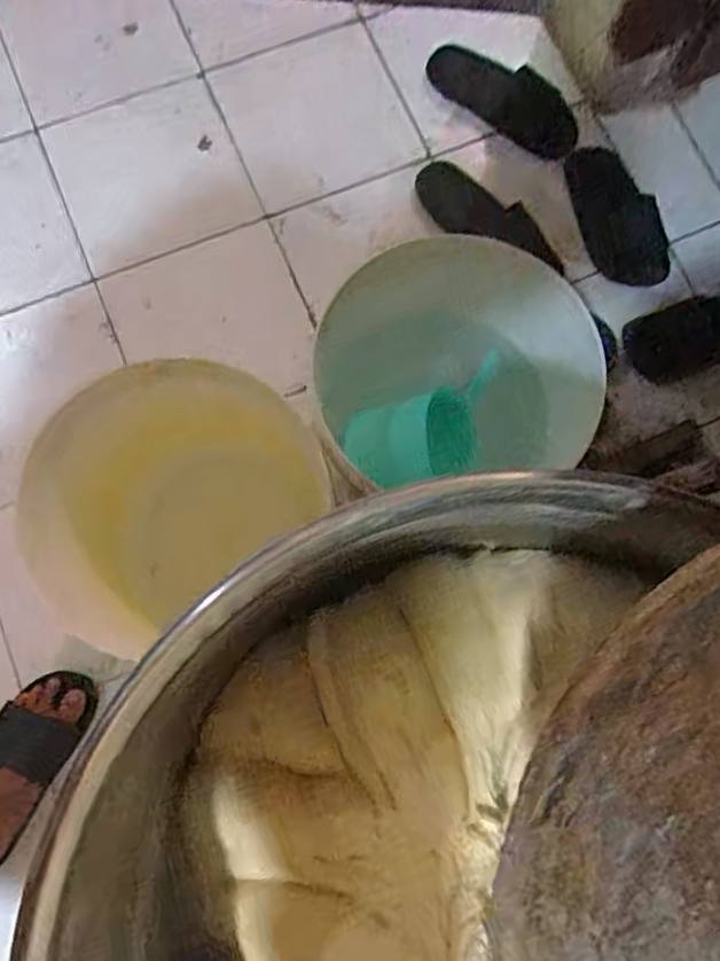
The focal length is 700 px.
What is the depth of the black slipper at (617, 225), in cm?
112.0
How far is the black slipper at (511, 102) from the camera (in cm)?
115.0
